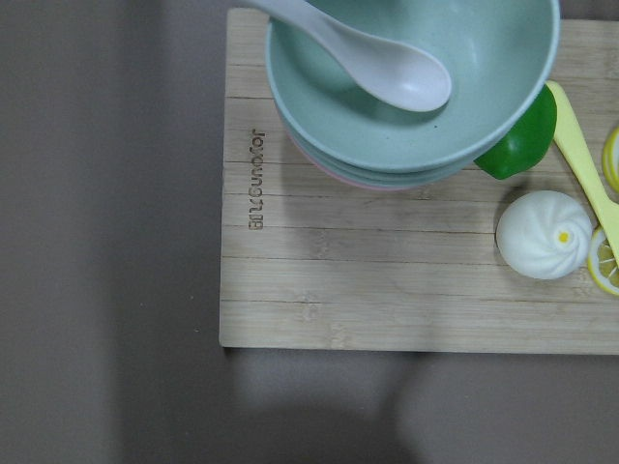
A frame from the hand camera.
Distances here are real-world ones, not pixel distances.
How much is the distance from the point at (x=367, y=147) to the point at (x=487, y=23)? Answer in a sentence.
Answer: In the real scene, the point at (x=367, y=147) and the point at (x=487, y=23) are separated by 9.1 cm, point to point.
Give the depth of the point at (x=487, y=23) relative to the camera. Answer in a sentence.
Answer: From the look of it, the point at (x=487, y=23) is 24.0 cm from the camera.
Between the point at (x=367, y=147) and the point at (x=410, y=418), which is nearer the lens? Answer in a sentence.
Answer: Out of the point at (x=410, y=418) and the point at (x=367, y=147), closest to the camera is the point at (x=367, y=147).
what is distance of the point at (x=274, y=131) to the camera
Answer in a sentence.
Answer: In camera coordinates, the point at (x=274, y=131) has a depth of 31.9 cm.
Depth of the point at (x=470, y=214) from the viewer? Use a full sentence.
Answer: The distance between the camera and the point at (x=470, y=214) comes out to 32.3 cm.
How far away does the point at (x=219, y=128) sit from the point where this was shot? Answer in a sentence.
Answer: Seen from the camera, the point at (x=219, y=128) lies at a depth of 32.7 cm.
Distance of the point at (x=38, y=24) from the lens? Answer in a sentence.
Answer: The camera is separated from the point at (x=38, y=24) by 32.6 cm.
